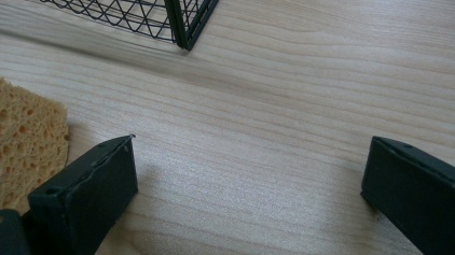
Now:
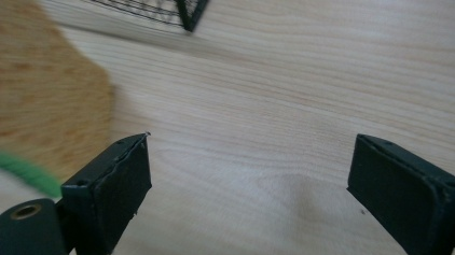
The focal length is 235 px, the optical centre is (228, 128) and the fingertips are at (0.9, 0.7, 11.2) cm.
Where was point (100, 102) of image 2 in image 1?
[48, 152]
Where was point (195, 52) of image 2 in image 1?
[193, 78]
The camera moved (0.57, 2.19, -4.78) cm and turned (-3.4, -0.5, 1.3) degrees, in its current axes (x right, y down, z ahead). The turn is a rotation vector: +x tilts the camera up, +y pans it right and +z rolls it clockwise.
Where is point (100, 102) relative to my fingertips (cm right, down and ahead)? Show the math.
Match in image 1: (48, 152)
Lens distortion: small
Without the rotation = (48, 152) rotated by (3.4, 0.5, -1.3) degrees = (53, 142)
Parallax in x = 53 - 100 = -47 px
Pixels from centre = 53 - 228 = -175 px
Depth = (focal length * move right - pixels from centre * move ahead) / parallax = (235 * 0.57 - (-175) * (-4.78)) / (-47) = (133.95 - 836.5) / (-47) = -702.55 / (-47) = 14.9 cm
Right of the camera = (x - centre x) * depth / focal length = (100 - 228) * 14.9 / 235 = -8.1 cm
Down from the camera = (y - centre y) * depth / focal length = (102 - 128) * 14.9 / 235 = -1.6 cm
Offset = (right, down, depth) - fingertips = (-8.1, -1.6, 14.9) - (0.9, 0.7, 11.2) = (-9.0, -2.3, 3.7) cm
Between the fingers? no
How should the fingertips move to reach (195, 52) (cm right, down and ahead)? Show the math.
Match in image 1: (193, 78)
Lens distortion: small
Without the rotation = (193, 78) rotated by (3.4, 0.5, -1.3) degrees = (193, 64)
Parallax in y = 64 - 52 = 12 px
Pixels from centre = 64 - 128 = -64 px
Depth = (focal length * move down - pixels from centre * move ahead) / parallax = (235 * 2.19 - (-64) * (-4.78)) / 12 = (514.65 - 305.92) / 12 = 208.73 / 12 = 17.4 cm
Right of the camera = (x - centre x) * depth / focal length = (195 - 228) * 17.4 / 235 = -2.4 cm
Down from the camera = (y - centre y) * depth / focal length = (52 - 128) * 17.4 / 235 = -5.6 cm
Offset = (right, down, depth) - fingertips = (-2.4, -5.6, 17.4) - (0.9, 0.7, 11.2) = (-3.3, -6.3, 6.2) cm
Between the fingers? no
